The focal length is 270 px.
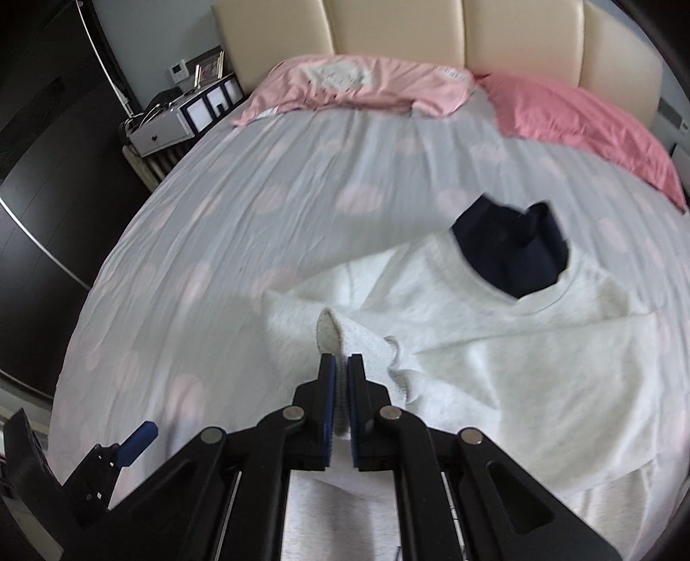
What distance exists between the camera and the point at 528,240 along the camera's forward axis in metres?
0.215

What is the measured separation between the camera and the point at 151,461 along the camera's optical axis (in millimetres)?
215

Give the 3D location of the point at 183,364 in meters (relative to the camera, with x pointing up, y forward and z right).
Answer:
(-0.096, 0.282, -0.202)

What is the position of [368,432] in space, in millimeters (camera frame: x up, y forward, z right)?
(-40, 66, 8)

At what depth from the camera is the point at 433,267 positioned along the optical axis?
266mm

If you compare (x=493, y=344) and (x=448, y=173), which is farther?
(x=448, y=173)

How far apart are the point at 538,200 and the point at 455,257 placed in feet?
0.745

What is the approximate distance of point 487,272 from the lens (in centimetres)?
24.1

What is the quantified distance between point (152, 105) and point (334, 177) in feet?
4.135

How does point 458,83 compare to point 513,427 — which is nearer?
point 513,427

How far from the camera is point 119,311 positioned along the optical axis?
14.14 inches

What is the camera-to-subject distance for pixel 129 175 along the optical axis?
105.1 centimetres

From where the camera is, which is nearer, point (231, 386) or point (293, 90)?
point (231, 386)

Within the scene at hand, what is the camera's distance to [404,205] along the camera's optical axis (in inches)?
13.72

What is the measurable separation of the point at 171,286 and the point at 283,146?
369 millimetres

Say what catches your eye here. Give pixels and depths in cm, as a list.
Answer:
- navy cloth (512, 255): 22.2 cm
- pale grey fleece sweatshirt (495, 345): 22.6 cm
- dotted bed sheet (258, 194): 42.2 cm

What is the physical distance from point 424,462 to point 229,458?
0.164ft

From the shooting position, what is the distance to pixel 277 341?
0.763 feet
